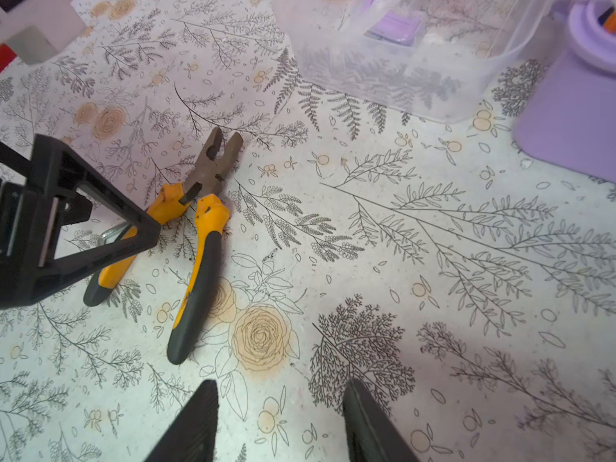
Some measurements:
- which way to nudge the arm for the yellow-handled pliers, left or right
Answer in a sentence.
- Pretty sure it's left.
- How should I move, left or right, to get my gripper in line with the lilac tool box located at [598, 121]? Tell me briefly.
- My answer: right.
- What's the z-distance of the lilac tool box from the camera? Answer in a sentence.
- It's 13.6 cm away.
